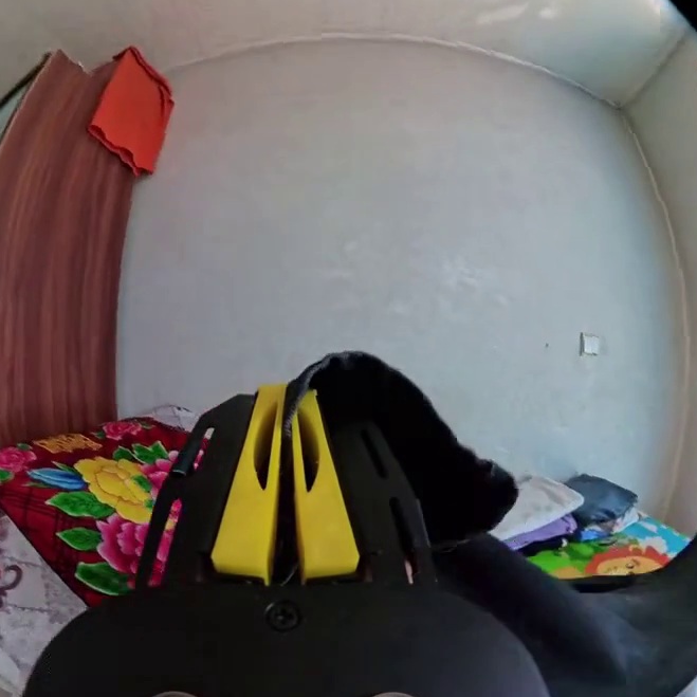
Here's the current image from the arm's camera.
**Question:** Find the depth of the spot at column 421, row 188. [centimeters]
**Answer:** 95.0

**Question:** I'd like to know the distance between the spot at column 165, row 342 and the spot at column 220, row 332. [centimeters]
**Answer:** 21.7

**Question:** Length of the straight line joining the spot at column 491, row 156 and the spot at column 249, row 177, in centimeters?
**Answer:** 88.9

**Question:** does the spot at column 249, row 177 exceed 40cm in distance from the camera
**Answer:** Yes.

